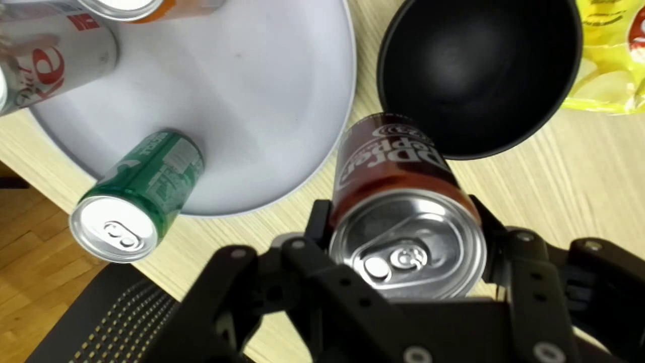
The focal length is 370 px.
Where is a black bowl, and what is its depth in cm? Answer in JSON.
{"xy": [478, 75], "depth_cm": 27.5}
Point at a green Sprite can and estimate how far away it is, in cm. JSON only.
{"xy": [146, 187], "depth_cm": 24.3}
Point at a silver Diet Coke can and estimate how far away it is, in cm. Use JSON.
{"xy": [66, 60], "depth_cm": 22.8}
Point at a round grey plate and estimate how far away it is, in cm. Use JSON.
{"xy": [262, 101], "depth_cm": 29.9}
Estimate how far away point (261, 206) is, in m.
0.334
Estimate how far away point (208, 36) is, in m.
0.277
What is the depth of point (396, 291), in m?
0.144
